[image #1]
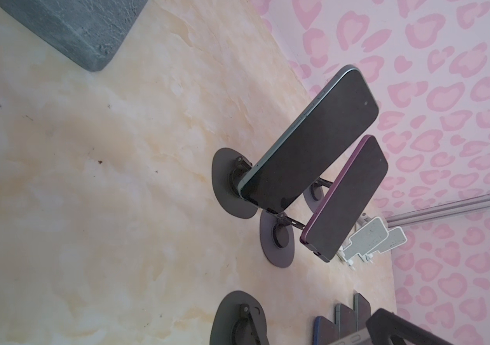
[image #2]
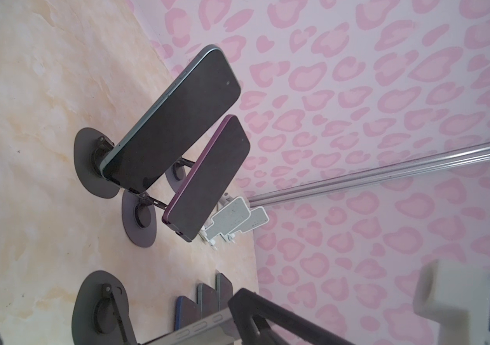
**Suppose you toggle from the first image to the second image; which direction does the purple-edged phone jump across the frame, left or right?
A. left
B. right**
A

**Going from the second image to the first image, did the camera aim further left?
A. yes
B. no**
A

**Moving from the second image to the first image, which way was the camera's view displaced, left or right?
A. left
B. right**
A

